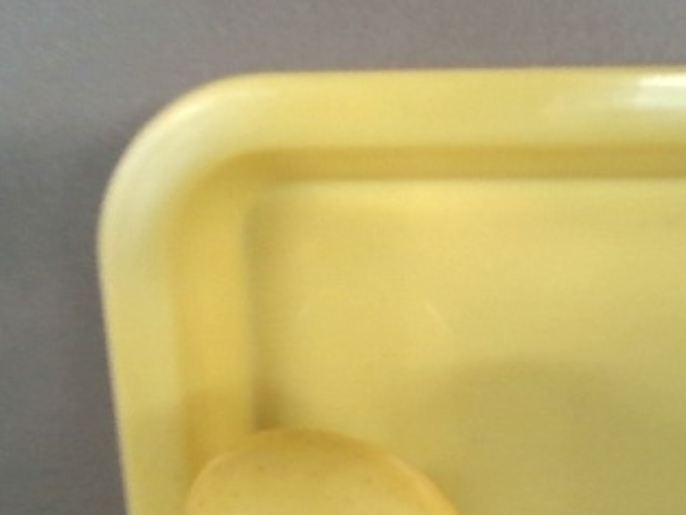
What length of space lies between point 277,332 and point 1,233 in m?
0.073

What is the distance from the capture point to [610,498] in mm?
205

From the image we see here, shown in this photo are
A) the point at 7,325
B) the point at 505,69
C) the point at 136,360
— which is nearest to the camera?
the point at 505,69

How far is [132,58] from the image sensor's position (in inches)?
7.97

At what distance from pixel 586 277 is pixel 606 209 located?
1.6 centimetres

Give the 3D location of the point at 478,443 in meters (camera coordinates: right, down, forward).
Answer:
(0.034, 0.046, 0.206)

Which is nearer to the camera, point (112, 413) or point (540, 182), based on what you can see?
point (540, 182)

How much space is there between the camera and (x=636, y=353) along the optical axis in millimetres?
199

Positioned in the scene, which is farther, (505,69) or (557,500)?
(557,500)

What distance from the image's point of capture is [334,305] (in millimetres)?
204

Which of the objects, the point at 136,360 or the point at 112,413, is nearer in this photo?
the point at 136,360

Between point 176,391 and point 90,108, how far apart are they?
0.229 ft

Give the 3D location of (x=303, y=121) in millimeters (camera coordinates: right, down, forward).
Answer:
(-8, -28, 184)

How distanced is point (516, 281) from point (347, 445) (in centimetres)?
7.0

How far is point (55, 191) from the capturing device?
0.212 meters

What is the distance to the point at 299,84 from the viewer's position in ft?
0.588

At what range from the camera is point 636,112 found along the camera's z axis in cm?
17.7

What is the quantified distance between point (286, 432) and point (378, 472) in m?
0.021

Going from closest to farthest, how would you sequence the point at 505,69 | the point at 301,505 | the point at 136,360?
the point at 301,505 → the point at 505,69 → the point at 136,360

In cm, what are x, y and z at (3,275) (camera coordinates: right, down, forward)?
(-8.4, 0.5, 21.7)

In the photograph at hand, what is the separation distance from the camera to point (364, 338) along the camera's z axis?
20.4 centimetres

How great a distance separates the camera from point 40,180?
21.1 centimetres

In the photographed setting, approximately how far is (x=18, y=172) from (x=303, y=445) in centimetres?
10.9
